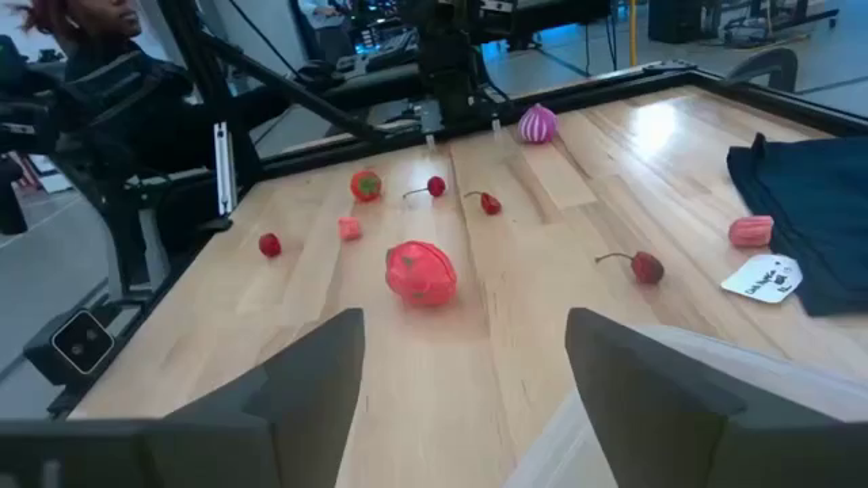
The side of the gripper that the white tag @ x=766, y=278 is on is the right.
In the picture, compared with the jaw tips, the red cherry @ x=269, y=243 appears higher.
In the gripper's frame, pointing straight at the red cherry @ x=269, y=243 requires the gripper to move down.
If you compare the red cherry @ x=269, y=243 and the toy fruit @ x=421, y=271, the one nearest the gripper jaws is the toy fruit.
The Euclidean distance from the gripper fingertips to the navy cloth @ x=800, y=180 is 40.5cm.
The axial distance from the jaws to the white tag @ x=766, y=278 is 17.3cm.
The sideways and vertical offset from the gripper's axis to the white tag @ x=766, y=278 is 21.7cm right and 6.8cm down.
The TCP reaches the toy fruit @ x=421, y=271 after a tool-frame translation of 1.8cm left, 8.1cm down and 21.3cm forward.
